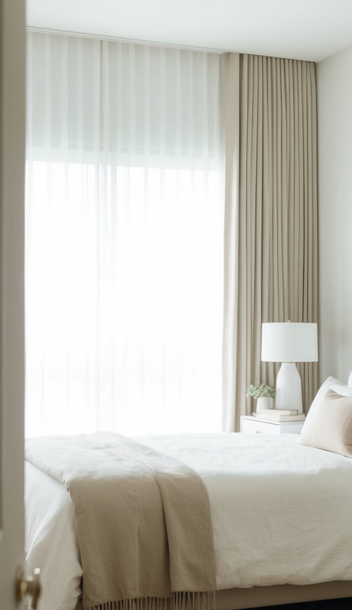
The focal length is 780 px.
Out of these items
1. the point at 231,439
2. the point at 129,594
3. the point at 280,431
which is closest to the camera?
the point at 129,594

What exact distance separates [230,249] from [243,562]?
2.99 m

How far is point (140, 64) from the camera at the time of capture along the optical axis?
215 inches

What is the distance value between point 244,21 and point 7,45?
14.5 feet

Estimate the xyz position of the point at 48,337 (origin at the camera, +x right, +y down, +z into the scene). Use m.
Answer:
(-0.84, 0.21, 5.15)

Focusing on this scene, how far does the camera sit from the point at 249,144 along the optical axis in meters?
5.64

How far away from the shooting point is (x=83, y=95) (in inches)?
209

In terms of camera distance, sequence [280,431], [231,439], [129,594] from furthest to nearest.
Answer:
[280,431] > [231,439] > [129,594]

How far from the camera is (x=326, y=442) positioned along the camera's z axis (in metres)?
3.80

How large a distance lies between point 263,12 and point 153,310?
81.3 inches

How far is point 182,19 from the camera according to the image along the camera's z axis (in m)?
4.90

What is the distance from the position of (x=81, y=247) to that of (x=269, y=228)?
4.62 ft

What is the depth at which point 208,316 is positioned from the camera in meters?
5.55

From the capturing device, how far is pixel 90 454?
337 cm

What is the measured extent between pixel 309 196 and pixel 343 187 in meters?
0.37

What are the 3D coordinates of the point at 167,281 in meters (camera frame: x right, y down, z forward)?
(-0.06, -0.17, 5.46)

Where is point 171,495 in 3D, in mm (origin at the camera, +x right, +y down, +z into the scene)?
(-16, 709, 2913)

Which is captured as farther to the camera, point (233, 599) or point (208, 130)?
point (208, 130)

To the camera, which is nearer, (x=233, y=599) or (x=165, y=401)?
(x=233, y=599)

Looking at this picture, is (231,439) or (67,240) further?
(67,240)

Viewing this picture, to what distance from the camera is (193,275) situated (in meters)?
5.54

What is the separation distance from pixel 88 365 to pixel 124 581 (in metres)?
2.53

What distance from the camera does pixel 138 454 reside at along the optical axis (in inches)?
136
